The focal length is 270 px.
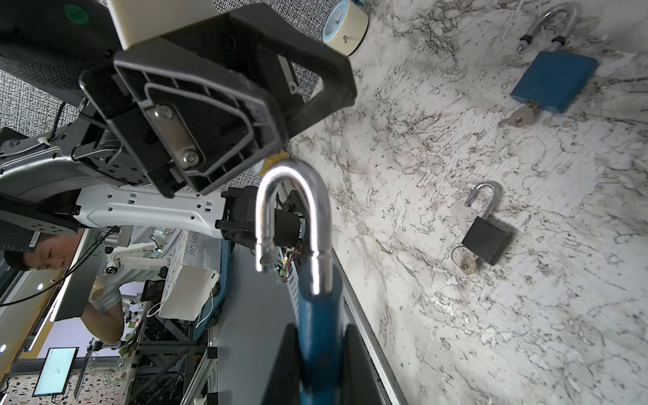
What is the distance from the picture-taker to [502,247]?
0.726ft

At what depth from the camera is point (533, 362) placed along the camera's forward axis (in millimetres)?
196

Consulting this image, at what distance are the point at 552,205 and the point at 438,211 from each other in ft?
0.323

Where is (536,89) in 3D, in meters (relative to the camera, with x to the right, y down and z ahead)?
(0.178, -0.088, 0.217)

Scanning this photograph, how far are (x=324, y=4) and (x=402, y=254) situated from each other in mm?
585

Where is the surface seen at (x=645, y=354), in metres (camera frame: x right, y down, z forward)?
(0.184, 0.081, 0.156)

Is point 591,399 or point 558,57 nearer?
point 591,399

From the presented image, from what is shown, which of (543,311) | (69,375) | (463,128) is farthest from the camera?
(69,375)

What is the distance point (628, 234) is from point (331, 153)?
391 millimetres

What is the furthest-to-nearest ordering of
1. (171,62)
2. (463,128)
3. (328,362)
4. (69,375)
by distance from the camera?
(69,375) > (463,128) > (171,62) > (328,362)

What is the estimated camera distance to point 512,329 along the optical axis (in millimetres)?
211

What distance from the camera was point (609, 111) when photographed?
18.8cm

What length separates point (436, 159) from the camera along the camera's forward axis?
302 millimetres

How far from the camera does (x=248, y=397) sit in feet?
1.770

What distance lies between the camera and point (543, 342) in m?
0.194

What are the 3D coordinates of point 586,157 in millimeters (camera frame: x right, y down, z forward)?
(194, -31, 193)

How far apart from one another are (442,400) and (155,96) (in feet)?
0.984

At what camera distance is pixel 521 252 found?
215 millimetres

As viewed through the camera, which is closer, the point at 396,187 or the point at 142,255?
the point at 396,187

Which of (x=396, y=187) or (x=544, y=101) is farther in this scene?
(x=396, y=187)

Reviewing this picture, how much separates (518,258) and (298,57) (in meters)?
0.223

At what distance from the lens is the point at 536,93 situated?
21.5cm

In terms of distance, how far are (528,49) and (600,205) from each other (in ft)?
0.491
